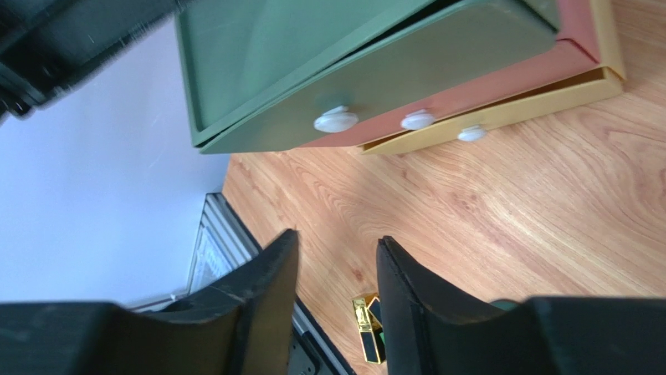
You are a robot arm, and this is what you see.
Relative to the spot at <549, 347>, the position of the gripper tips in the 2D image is higher.
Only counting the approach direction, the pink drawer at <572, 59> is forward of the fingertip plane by 3 inches.
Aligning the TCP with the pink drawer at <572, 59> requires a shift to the right.
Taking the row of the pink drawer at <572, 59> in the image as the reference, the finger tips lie below it.
